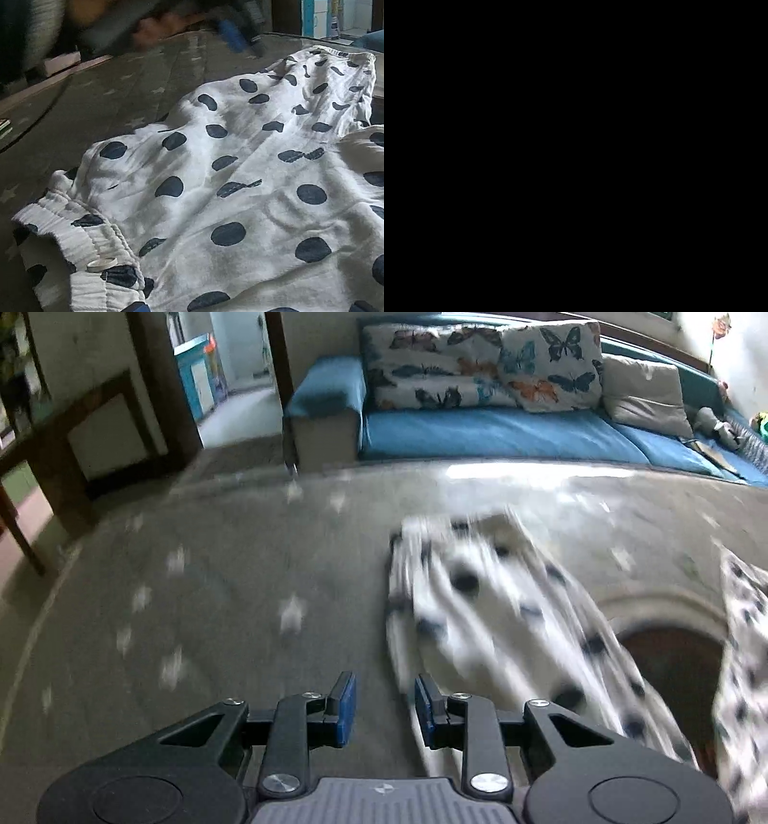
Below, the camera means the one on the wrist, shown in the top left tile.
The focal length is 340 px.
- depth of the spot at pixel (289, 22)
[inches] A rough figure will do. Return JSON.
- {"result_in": 94}
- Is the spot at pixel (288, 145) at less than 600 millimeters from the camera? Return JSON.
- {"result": true}
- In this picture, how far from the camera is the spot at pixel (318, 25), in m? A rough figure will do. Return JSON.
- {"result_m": 3.13}
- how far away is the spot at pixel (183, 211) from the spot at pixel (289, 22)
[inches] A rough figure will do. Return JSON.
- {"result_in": 100}
